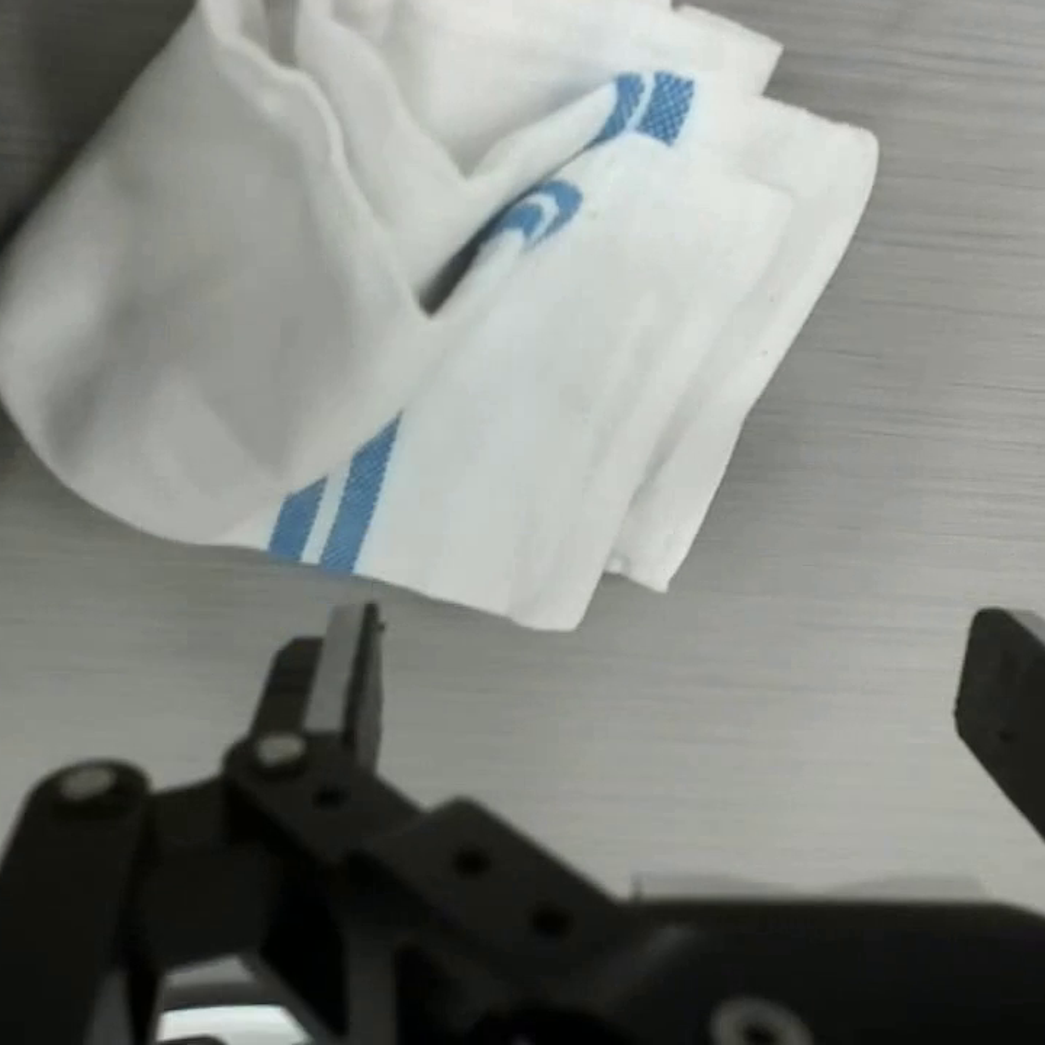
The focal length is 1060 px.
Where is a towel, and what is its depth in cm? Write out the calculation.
Pixel: (391, 306)
Edge pixels: (60, 182), (780, 358)
Span in pixels = sqrt((780 - 60)**2 + (358 - 182)**2) = 741 px
Actual span ~ 18.1 cm
Distance = focal length * actual span / span in pixels = 1060 * 18.1 / 741 = 25.9 cm
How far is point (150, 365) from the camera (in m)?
0.262
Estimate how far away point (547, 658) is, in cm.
34.6
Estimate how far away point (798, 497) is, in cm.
31.4
